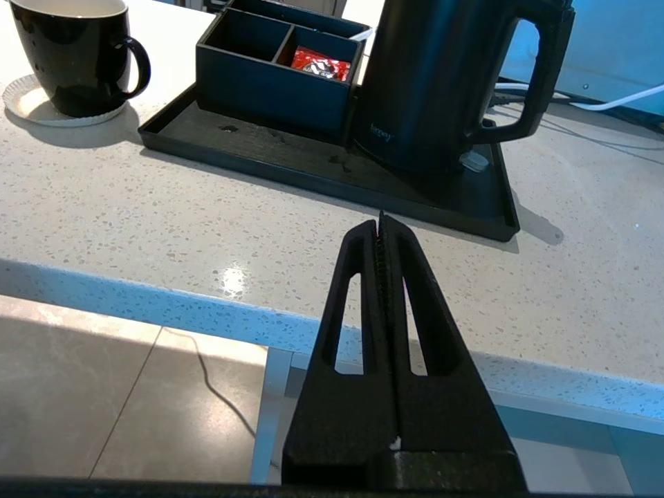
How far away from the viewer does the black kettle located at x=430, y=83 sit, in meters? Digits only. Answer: 0.403
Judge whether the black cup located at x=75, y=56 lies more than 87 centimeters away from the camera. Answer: no
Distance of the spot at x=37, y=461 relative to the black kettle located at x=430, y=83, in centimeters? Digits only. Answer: 111.1
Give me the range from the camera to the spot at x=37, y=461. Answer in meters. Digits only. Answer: 0.977
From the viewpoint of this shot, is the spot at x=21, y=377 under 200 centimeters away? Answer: yes
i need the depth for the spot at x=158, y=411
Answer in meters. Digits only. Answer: 1.088
